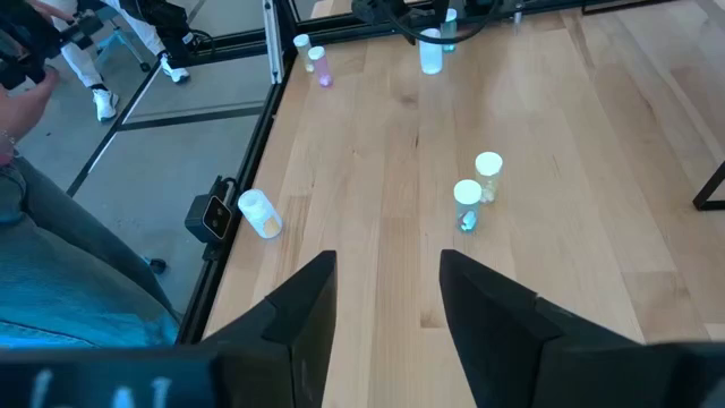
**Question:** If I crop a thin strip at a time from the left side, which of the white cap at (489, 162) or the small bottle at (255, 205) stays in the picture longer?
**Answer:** the white cap

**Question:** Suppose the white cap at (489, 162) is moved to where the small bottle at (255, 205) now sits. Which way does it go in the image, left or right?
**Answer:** left

